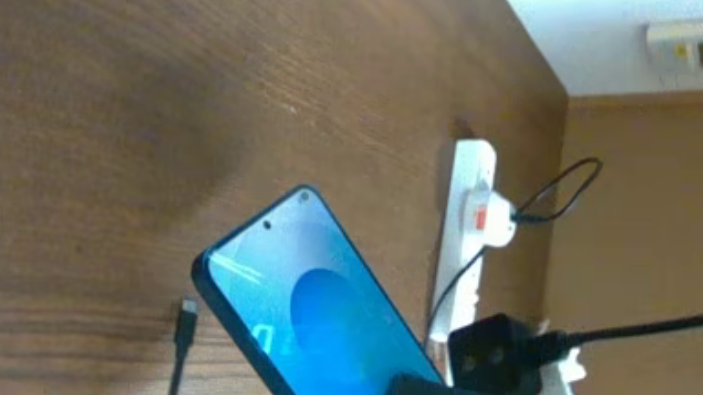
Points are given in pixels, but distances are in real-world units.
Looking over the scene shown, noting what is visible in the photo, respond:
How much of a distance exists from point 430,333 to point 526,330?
27.7 cm

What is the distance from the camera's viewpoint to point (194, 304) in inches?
12.96

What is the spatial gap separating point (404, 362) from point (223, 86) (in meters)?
0.19

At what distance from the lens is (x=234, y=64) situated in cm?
35.2

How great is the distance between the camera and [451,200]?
23.63 inches

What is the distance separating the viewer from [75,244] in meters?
0.27

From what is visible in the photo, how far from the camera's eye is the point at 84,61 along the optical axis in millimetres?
274

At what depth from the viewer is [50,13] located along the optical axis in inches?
10.26

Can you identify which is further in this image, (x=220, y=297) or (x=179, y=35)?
(x=179, y=35)

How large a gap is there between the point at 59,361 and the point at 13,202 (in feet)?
0.24

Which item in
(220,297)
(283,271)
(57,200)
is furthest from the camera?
(57,200)

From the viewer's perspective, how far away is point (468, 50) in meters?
0.62

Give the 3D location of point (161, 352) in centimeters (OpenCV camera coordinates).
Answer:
(-10.2, 8.3, 31.3)

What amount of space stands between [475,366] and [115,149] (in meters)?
0.21

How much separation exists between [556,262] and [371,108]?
0.57 metres

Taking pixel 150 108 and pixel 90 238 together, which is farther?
pixel 150 108

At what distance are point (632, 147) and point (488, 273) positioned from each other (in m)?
0.38

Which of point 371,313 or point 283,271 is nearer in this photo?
point 283,271

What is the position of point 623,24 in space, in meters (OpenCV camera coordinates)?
(0.322, -0.203, 0.710)

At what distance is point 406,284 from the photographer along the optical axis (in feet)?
1.77

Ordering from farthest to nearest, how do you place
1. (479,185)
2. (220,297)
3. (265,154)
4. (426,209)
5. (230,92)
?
(479,185), (426,209), (265,154), (230,92), (220,297)

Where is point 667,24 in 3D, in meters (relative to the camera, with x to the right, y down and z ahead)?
(0.367, -0.199, 0.696)

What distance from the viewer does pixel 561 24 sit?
72.8 centimetres
